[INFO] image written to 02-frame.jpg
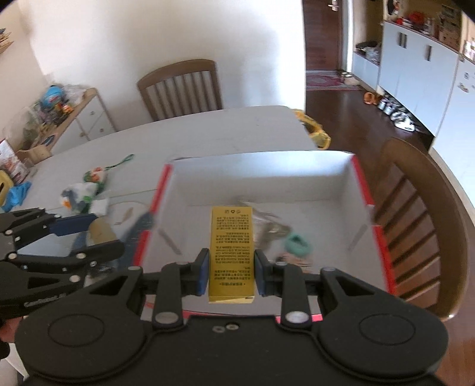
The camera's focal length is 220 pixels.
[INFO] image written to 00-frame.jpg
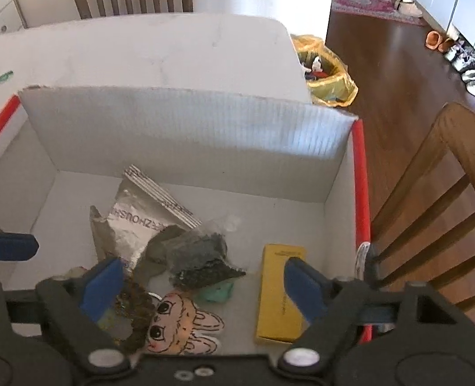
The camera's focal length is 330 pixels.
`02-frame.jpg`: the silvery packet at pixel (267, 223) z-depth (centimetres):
31.4
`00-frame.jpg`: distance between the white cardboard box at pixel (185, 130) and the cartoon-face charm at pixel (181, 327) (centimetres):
14.4
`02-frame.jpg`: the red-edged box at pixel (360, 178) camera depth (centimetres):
26.8
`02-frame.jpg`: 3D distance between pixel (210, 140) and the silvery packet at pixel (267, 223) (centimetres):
29.7
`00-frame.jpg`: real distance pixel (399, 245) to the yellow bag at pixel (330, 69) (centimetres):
88.4
